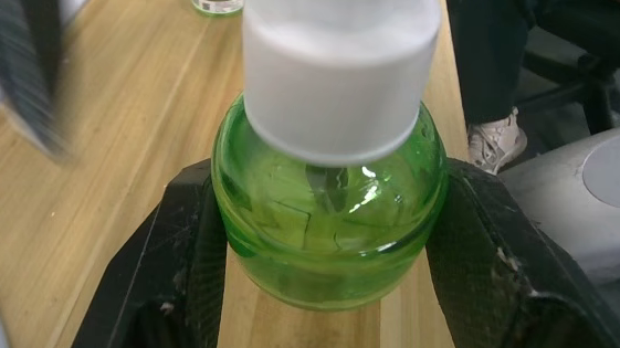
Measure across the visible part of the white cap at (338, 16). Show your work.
True span ≈ 2.6 cm
Opposite edges: (244, 16), (439, 16)
Apparent span = 439 − 244 = 195 px
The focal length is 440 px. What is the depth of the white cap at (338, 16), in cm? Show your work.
Depth = focal length × true span / apparent span = 440 × 2.6 / 195 = 5.9 cm
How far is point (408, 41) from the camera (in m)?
0.06
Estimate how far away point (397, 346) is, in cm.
17.1
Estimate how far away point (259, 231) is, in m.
0.07
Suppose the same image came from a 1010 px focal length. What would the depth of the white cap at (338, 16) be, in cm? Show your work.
Depth = focal length × true span / apparent span = 1010 × 2.6 / 195 = 13.5 cm
